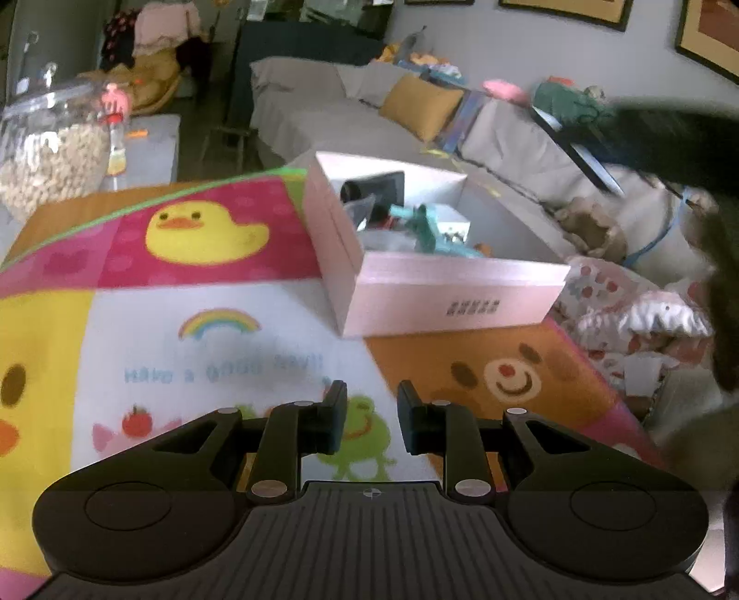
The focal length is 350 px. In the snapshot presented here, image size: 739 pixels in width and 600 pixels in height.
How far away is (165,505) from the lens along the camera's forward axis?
4.8 centimetres

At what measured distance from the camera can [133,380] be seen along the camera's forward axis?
16.3cm

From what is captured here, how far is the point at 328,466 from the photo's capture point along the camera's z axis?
16.3 cm

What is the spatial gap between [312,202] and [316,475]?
0.788 ft

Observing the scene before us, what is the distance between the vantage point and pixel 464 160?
1.21m

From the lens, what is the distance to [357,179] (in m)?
0.35

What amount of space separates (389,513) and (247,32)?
7.619ft

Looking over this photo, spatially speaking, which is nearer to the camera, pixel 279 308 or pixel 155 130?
pixel 279 308

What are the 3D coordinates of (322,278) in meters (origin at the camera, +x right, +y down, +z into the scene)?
(-0.040, -0.022, 0.279)

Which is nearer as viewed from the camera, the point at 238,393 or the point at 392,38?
the point at 238,393

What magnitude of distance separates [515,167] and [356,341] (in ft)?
3.45

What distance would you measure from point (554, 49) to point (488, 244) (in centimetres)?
130.7

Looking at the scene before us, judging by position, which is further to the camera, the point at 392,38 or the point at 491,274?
the point at 392,38

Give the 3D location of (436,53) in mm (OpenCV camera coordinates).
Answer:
(360, -1425, 1549)

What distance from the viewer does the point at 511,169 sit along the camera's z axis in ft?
3.43

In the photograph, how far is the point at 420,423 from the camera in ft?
0.33

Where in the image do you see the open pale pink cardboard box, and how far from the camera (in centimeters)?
(444, 296), 23.8 centimeters

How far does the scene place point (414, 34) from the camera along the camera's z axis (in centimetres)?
156.7
